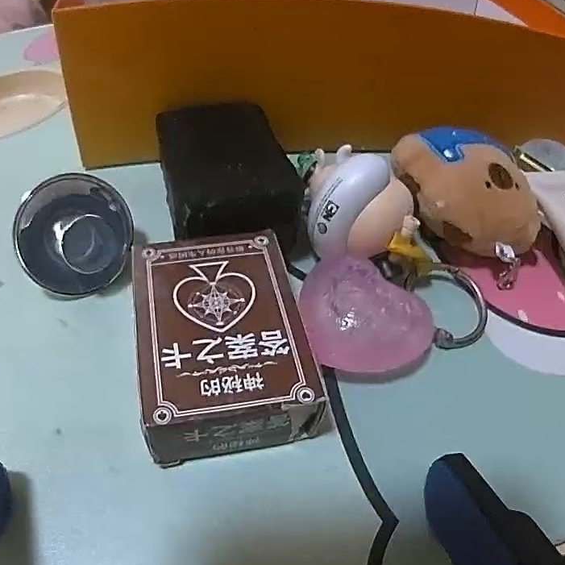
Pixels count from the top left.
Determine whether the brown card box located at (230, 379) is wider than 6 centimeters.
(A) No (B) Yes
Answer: A
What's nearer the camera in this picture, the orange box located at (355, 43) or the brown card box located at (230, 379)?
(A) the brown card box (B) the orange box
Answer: A
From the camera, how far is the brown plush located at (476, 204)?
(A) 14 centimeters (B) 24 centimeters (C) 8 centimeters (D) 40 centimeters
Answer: A
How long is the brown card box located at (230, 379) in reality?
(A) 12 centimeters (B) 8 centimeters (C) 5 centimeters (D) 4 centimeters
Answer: C
